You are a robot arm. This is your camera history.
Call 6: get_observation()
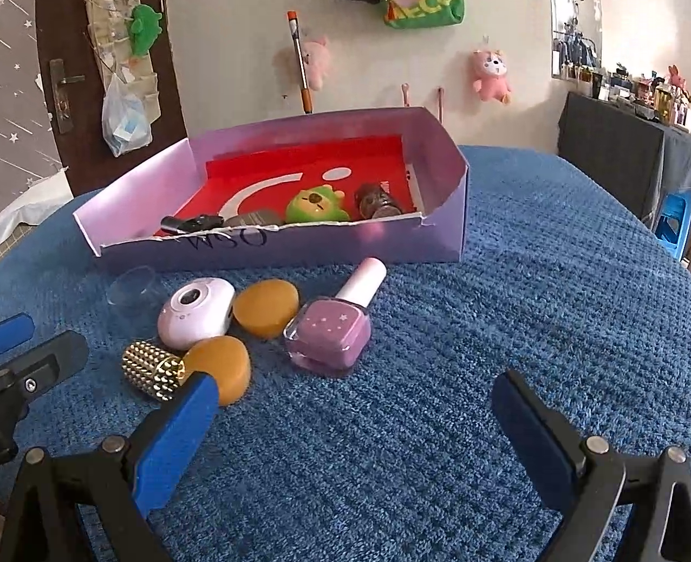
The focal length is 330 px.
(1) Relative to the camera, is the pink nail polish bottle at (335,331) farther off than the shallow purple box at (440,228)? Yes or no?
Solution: no
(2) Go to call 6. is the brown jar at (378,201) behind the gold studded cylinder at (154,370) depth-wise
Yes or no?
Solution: yes
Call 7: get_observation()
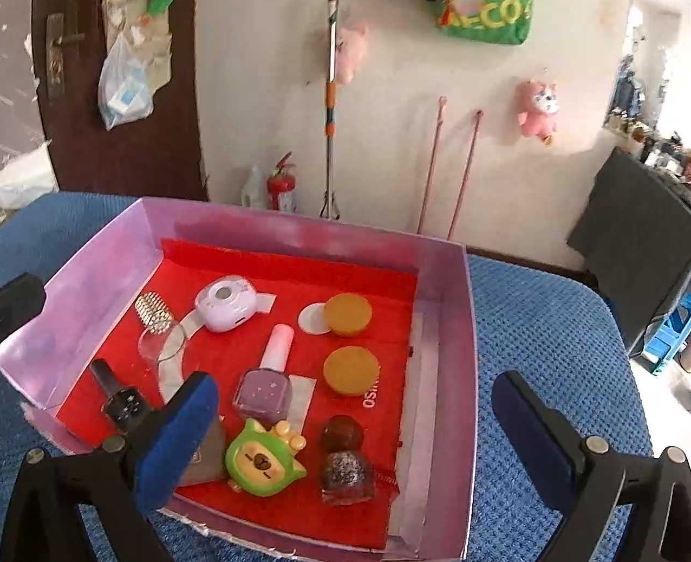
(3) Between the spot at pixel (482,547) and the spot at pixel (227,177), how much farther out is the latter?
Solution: Around 137.1 centimetres, I think.
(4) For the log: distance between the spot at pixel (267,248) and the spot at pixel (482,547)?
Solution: 29.0 centimetres or so.
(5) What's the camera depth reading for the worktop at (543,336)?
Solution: Approximately 27.7 centimetres.
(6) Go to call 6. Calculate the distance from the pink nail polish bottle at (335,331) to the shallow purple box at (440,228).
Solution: Roughly 9.5 centimetres in a straight line.
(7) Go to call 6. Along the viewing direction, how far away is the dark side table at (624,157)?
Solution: 80.8 centimetres, roughly.
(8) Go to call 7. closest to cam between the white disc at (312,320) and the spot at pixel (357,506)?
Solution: the spot at pixel (357,506)
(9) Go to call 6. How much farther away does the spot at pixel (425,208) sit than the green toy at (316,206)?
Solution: 4.5 centimetres behind.
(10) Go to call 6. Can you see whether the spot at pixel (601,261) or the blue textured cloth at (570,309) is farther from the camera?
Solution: It's the spot at pixel (601,261).
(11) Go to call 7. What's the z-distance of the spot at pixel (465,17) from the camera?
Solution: About 75.5 centimetres from the camera.
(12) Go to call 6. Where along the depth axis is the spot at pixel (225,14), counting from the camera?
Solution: It's 104.9 centimetres away.
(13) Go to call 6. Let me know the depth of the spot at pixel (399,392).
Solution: Somewhere near 14.5 centimetres.
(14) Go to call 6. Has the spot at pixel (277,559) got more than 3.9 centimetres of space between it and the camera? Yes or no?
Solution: yes
